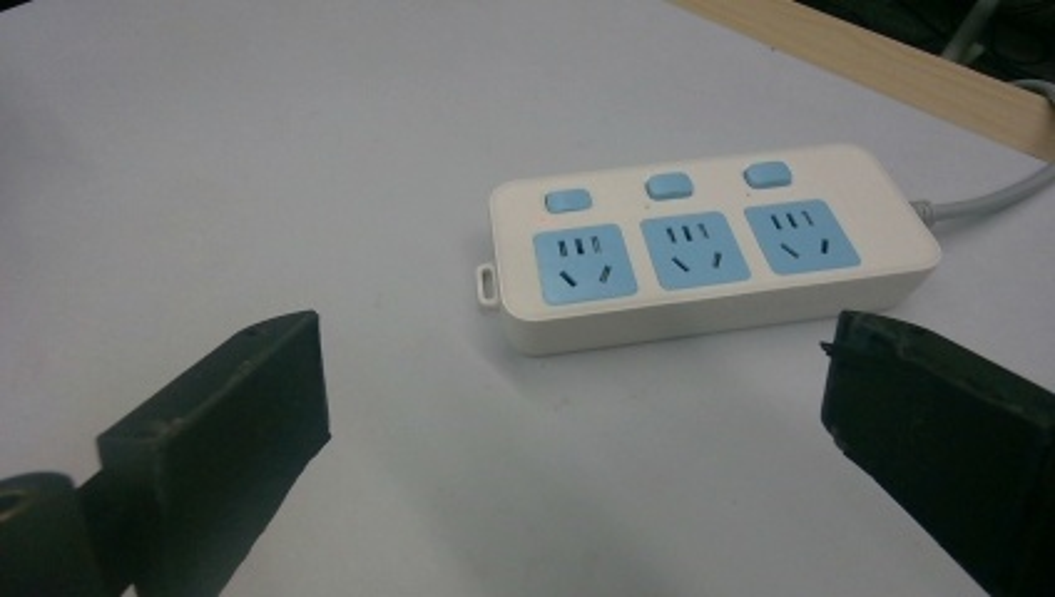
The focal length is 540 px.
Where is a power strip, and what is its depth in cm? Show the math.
Location: (658, 252)
Edge pixels: (475, 274), (917, 219)
Apparent size = √((917 − 475)² + (274 − 219)²) = 445 px
True size ≈ 17.7 cm
Distance from the camera = focal length × true size / apparent size = 540 × 17.7 / 445 = 21.5 cm
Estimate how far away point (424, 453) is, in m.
0.193
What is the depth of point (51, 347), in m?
0.223
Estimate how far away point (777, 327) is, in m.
0.217
